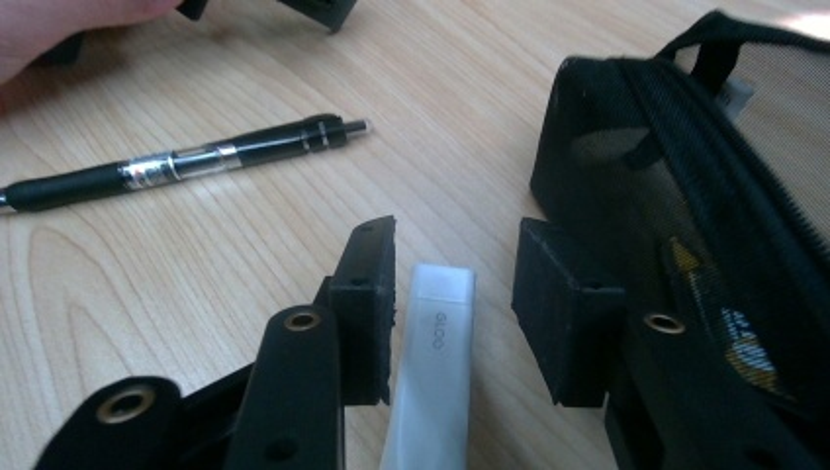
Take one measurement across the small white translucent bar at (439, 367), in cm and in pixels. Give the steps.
True size ≈ 1.9 cm
Endpoints: (400, 366), (471, 369)
Size in pixels = √((471 - 400)² + (369 - 366)²) = 71 px
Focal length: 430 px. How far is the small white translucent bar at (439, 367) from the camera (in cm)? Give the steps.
Distance from the camera = focal length · true size / size in pixels = 430 · 1.9 / 71 = 11.5 cm
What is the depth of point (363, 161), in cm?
17.4
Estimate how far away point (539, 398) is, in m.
0.128
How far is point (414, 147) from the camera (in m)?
0.178
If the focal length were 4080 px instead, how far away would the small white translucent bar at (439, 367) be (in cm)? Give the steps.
Distance from the camera = focal length · true size / size in pixels = 4080 · 1.9 / 71 = 109.2 cm
